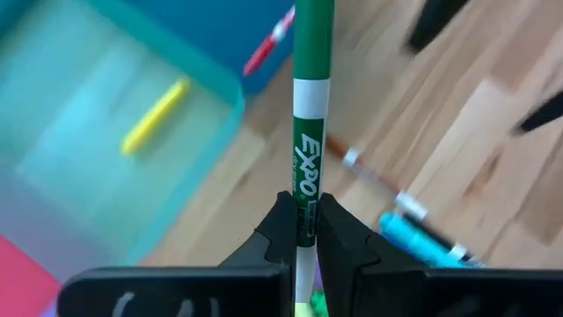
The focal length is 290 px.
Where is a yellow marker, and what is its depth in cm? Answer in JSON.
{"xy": [145, 128], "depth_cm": 25.5}
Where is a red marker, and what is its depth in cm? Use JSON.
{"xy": [278, 33], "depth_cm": 26.4}
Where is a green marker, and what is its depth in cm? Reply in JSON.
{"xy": [305, 140], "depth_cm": 8.6}
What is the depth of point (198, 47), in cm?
27.1
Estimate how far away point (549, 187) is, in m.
0.26
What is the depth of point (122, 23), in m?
0.27
